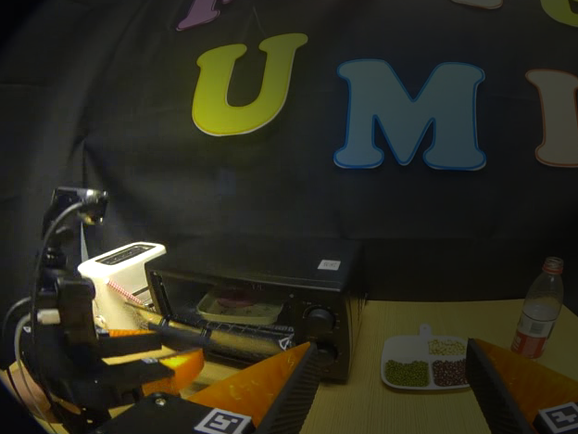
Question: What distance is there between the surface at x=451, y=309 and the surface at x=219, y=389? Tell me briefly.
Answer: They're about 24.6 inches apart.

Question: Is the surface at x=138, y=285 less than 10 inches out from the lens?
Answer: No

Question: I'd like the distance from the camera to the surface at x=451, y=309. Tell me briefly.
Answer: Close to 22.0 inches.

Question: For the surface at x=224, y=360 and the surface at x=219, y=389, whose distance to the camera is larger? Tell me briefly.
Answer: The surface at x=224, y=360 is deeper.

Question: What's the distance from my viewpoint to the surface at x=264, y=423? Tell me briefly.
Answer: 2.9 inches or so.

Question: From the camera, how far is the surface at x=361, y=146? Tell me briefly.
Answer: The camera is 22.8 inches from the surface at x=361, y=146.

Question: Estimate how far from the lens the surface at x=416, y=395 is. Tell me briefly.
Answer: Roughly 13.0 inches.

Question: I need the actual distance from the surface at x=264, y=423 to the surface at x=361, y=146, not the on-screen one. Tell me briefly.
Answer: ~22.9 inches

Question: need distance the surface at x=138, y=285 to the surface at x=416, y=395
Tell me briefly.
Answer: 21.7 inches or so.

